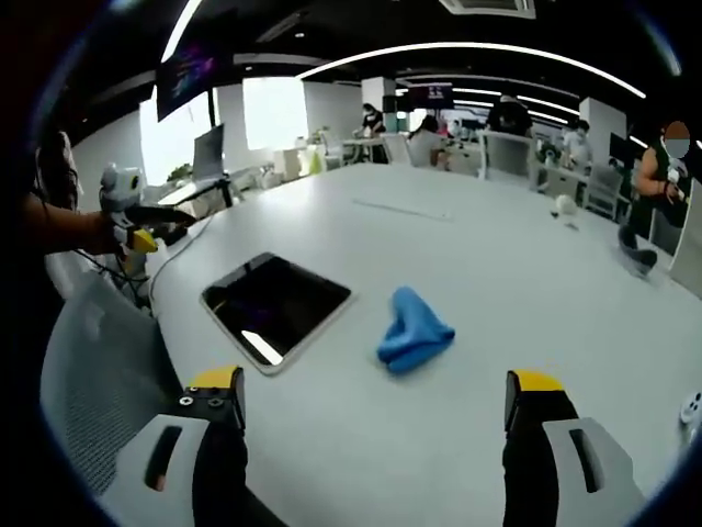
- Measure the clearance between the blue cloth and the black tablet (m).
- About 0.06 meters.
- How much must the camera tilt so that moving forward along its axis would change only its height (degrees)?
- About 57 degrees.
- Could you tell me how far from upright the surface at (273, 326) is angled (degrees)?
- About 89 degrees.
